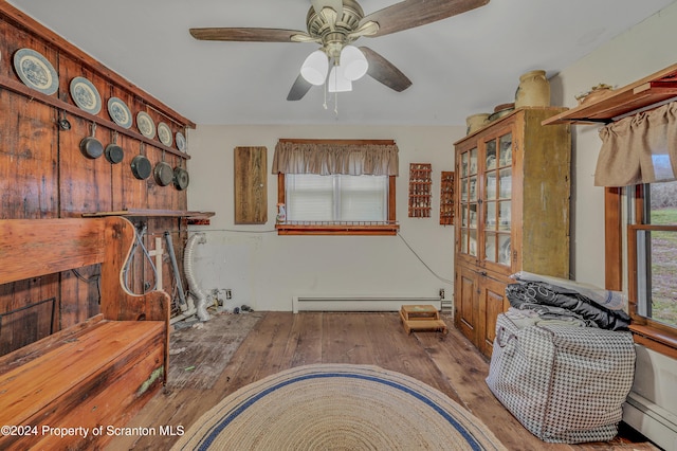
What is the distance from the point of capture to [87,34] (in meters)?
1.89

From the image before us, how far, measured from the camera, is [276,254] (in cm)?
352

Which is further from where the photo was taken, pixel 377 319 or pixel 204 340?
pixel 377 319

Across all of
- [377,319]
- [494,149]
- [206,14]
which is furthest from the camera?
[377,319]

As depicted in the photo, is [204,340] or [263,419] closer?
[263,419]

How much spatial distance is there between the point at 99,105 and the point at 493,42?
3.11 meters

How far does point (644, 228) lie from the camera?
1628mm

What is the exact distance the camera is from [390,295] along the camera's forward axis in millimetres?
3471

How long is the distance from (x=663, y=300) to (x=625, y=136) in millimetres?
996

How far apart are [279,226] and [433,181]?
207 cm

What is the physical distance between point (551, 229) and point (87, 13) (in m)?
3.48

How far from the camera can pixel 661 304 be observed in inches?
63.2

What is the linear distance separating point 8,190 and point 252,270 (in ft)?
7.32

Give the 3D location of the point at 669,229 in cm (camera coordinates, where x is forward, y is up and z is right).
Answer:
(152, -2, 187)

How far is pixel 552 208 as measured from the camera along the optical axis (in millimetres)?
2012

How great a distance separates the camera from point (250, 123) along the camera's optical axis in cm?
346

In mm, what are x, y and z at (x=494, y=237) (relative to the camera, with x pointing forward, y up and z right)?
(2389, -108, 1381)

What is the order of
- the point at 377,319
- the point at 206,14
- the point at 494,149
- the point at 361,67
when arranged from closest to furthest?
the point at 361,67 < the point at 206,14 < the point at 494,149 < the point at 377,319

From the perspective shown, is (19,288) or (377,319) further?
(377,319)

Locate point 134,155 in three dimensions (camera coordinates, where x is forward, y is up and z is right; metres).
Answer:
(2.64, 0.69, -2.00)

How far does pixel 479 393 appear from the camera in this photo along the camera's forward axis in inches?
76.0

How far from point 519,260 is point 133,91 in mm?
3660

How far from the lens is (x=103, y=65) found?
2.20 m
